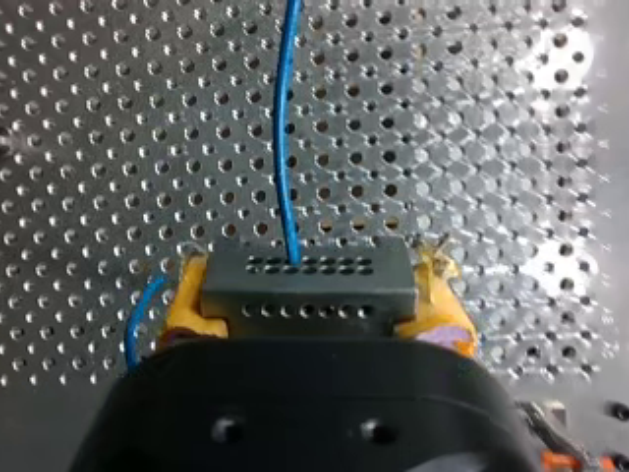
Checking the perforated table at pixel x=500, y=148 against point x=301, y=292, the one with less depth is point x=301, y=292.
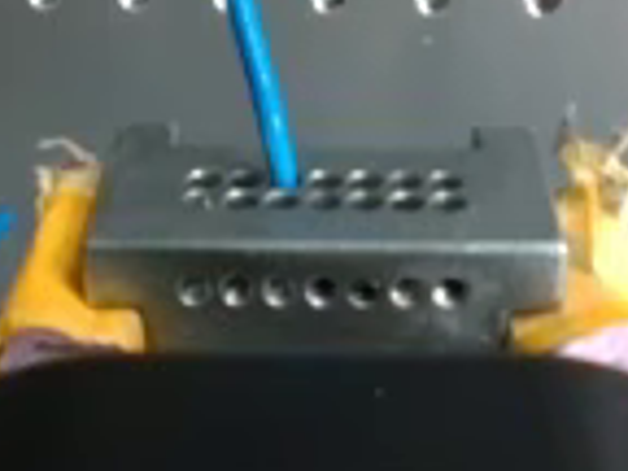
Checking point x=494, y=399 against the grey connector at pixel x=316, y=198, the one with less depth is point x=494, y=399.
